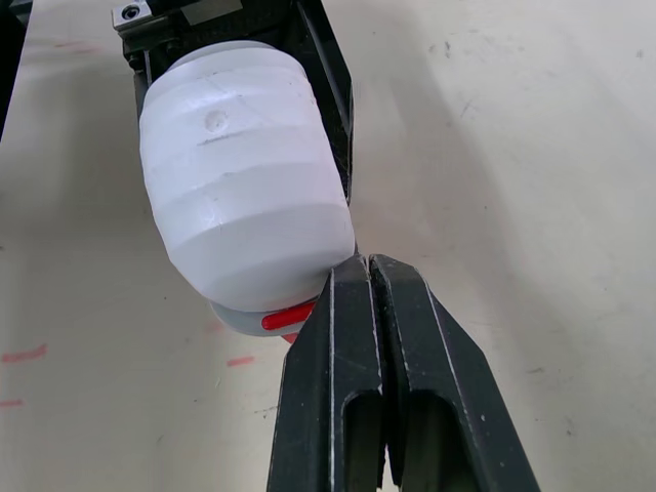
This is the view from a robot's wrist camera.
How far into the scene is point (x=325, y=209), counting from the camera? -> The depth is 0.089 m.
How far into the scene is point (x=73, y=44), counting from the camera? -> The depth is 0.254 m.
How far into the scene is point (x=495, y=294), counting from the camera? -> The depth is 0.162 m.
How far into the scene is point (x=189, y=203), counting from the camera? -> The depth is 0.085 m.
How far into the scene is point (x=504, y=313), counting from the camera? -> The depth is 0.159 m.
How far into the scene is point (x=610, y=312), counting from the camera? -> The depth is 0.156 m.
